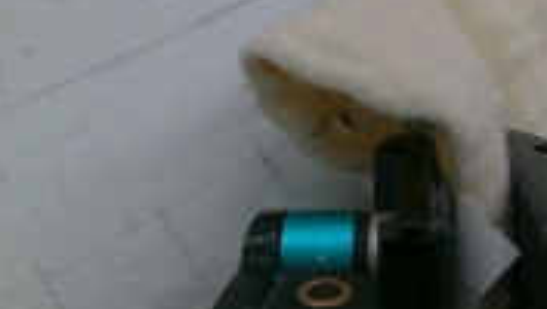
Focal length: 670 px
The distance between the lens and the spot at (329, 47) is 91 millimetres.
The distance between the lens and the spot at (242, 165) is 122 millimetres.
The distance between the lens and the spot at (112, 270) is 113 millimetres.
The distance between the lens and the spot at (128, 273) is 112 millimetres.
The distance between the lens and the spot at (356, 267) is 77 millimetres.
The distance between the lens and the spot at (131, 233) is 116 millimetres.
